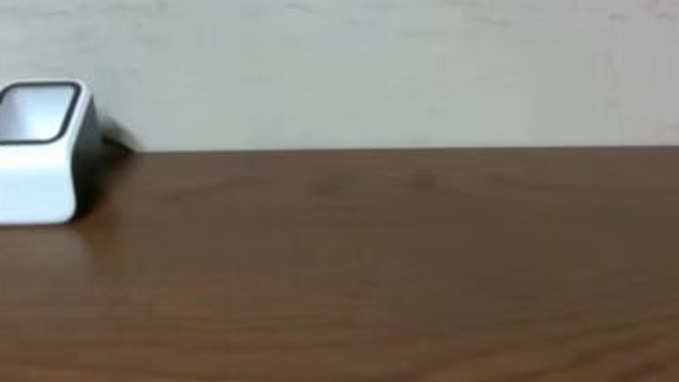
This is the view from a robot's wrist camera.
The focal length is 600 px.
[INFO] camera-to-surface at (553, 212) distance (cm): 49
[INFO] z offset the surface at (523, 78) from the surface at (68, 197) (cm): 12
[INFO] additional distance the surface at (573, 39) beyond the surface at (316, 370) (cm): 24
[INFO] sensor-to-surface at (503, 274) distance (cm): 41
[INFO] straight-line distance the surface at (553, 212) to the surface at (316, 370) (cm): 26
